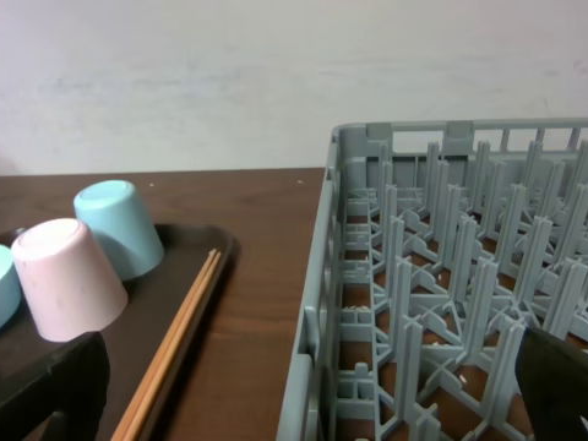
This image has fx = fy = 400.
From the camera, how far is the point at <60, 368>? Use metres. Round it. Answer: Roughly 0.08 m.
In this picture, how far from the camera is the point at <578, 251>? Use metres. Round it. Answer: Roughly 0.36 m.
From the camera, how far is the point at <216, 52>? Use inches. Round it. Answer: Roughly 22 in.
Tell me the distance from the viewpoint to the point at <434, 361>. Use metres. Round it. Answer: Roughly 0.27 m.
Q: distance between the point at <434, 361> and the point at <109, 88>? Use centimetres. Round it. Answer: Roughly 58 cm.
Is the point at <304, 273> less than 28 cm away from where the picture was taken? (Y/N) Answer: N.
